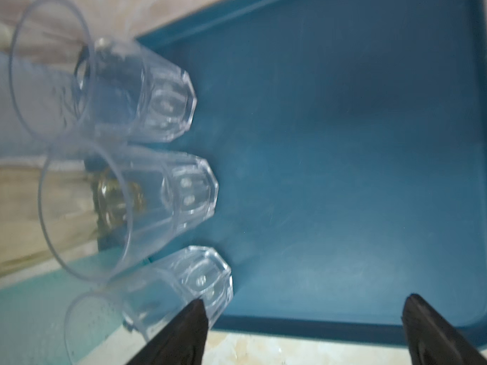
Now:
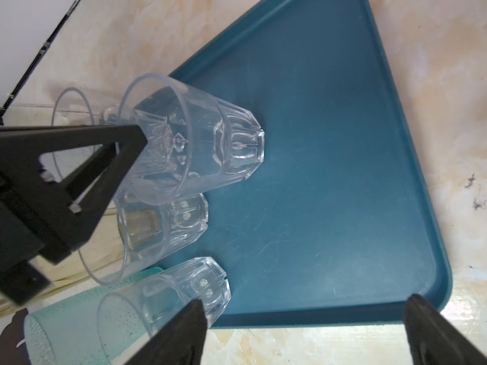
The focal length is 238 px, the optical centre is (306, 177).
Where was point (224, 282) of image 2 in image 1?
[228, 279]
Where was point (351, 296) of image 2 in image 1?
[385, 314]
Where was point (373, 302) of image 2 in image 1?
hidden
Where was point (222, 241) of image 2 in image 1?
[231, 232]
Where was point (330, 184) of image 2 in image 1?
[383, 190]
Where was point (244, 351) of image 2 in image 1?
[238, 356]
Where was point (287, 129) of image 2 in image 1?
[340, 117]
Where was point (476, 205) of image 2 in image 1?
out of view
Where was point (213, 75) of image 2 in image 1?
[249, 28]
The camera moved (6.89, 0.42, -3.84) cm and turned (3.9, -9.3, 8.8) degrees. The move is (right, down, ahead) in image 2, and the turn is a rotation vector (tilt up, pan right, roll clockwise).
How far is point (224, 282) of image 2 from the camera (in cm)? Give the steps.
Match in image 1: (228, 279)
Lens distortion: small, but non-square pixels can throw off triangulation
Depth ~ 26.6 cm
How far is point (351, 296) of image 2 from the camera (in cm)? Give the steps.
Match in image 1: (385, 314)
Lens distortion: small, but non-square pixels can throw off triangulation
Depth ~ 20.7 cm
